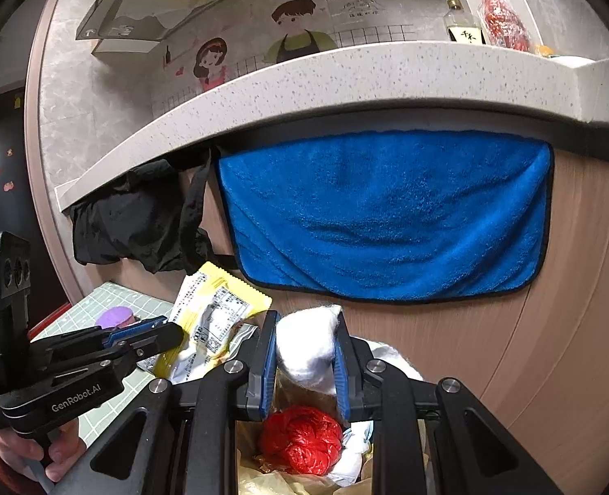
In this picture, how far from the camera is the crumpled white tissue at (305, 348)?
9.3 cm

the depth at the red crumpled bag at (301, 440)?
24.2 cm

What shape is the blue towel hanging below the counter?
Roughly rectangular with rounded corners

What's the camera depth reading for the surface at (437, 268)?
21.7 cm

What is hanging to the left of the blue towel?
A black fabric item is hanging to the left of the blue towel.

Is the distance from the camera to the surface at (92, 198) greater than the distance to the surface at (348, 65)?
yes

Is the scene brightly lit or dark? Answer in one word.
Bright

